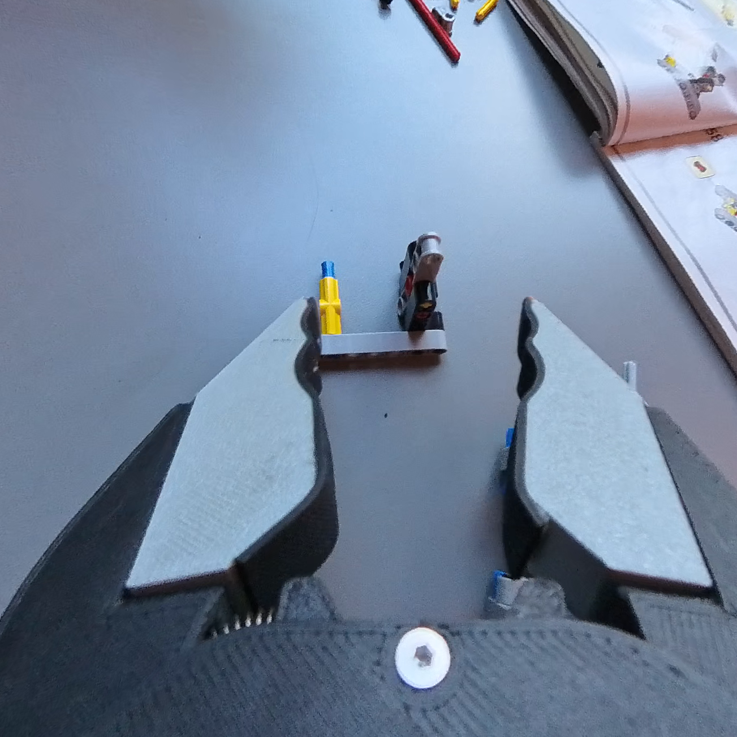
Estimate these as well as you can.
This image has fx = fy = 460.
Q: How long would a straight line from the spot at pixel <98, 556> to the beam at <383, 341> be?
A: about 116 mm
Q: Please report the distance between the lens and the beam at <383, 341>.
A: about 171 mm
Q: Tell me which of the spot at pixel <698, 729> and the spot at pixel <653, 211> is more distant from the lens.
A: the spot at pixel <653, 211>
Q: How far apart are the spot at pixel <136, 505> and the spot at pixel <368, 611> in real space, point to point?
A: about 98 mm
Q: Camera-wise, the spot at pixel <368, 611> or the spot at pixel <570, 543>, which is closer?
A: the spot at pixel <570, 543>
